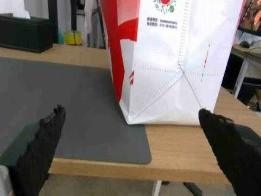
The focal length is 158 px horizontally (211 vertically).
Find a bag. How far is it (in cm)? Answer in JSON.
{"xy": [171, 59], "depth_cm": 28.9}
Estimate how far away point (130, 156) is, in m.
0.259
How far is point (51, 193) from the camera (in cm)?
112.2
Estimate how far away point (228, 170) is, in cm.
9.1
